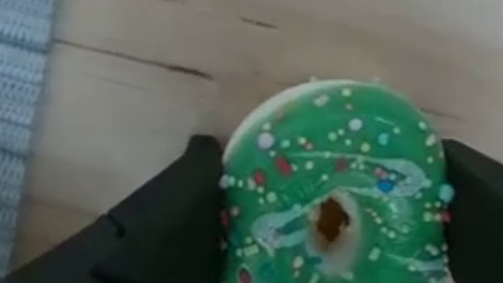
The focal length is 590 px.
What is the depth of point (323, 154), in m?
0.093
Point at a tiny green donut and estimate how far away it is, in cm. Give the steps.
Location: (339, 193)
Endpoints: (223, 224), (441, 227)
Size in pixels = sqrt((441 - 223)^2 + (227 - 224)^2) = 218 px
Actual size ≈ 3.6 cm
Depth = focal length * actual size / size in pixels = 590 * 3.6 / 218 = 9.7 cm
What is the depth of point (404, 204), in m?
0.095
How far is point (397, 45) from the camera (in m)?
0.111
